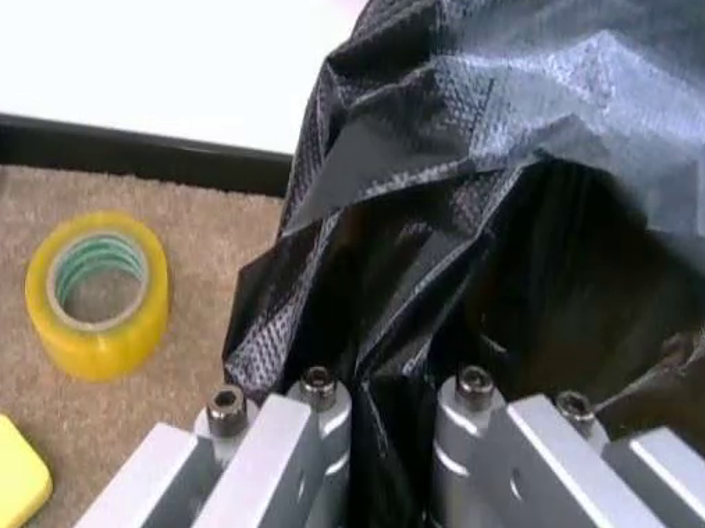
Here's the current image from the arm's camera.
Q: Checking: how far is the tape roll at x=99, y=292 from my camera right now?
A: About 43.5 cm
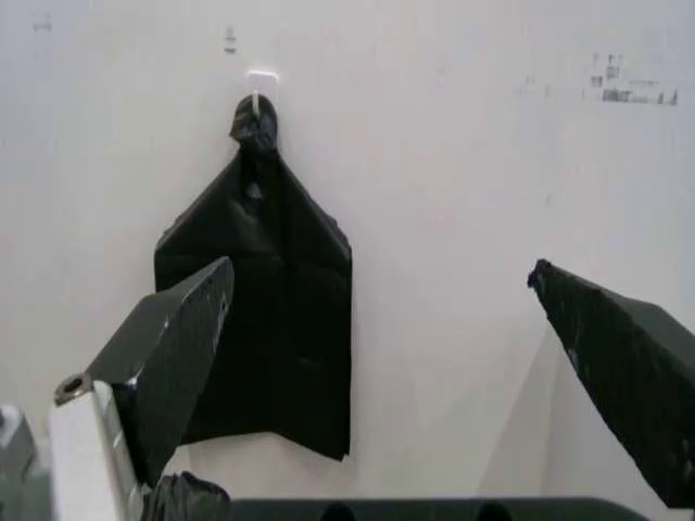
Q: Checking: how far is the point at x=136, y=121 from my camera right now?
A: About 54.2 cm
